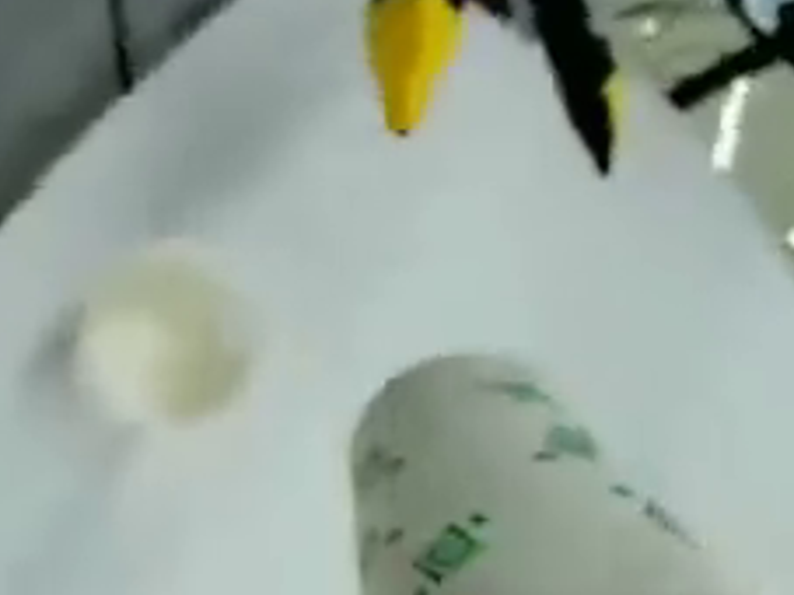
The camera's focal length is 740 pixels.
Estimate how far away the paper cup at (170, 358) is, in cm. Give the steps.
Physical span ≈ 6.7 cm
Opposite edges: (112, 271), (207, 414)
Span in the image = √((207 − 112)² + (414 − 271)²) = 172 px
Depth = focal length × physical span / span in the image = 740 × 6.7 / 172 = 28.8 cm
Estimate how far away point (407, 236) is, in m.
0.472
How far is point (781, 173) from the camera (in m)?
2.691
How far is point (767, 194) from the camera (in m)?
2.576
